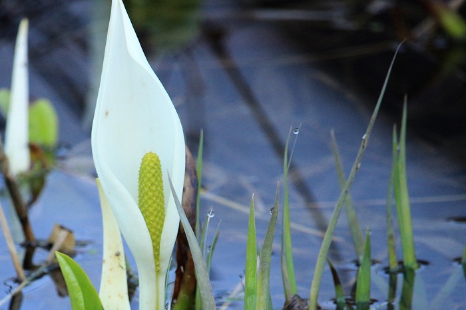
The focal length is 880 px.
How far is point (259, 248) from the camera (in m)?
0.514
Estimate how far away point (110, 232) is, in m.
0.550
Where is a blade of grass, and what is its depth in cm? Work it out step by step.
Position in the image: (287, 229)
Opposite edges: (288, 299), (289, 128)
Apparent size = sqrt((289 - 288)**2 + (299 - 128)**2) = 171 px
Physical size ~ 11.1 cm
Distance = focal length * physical size / apparent size = 880 * 11.1 / 171 = 57.1 cm
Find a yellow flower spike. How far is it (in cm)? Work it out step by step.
Position in the image: (152, 201)
Opposite edges: (149, 152), (157, 271)
Apparent size = sqrt((157 - 149)**2 + (271 - 152)**2) = 119 px
Physical size ~ 6.8 cm
Distance = focal length * physical size / apparent size = 880 * 6.8 / 119 = 50.3 cm
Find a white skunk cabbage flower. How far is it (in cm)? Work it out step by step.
Position in the image: (18, 108)
Opposite edges: (16, 174), (23, 18)
Apparent size = sqrt((23 - 16)**2 + (174 - 18)**2) = 156 px
Physical size ~ 14.9 cm
Distance = focal length * physical size / apparent size = 880 * 14.9 / 156 = 84.1 cm
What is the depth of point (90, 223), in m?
0.776
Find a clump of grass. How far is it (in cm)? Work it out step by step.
Position in the image: (403, 197)
Opposite edges: (405, 97), (407, 267)
Apparent size = sqrt((407 - 405)**2 + (267 - 97)**2) = 170 px
Physical size ~ 12.2 cm
Distance = focal length * physical size / apparent size = 880 * 12.2 / 170 = 63.2 cm
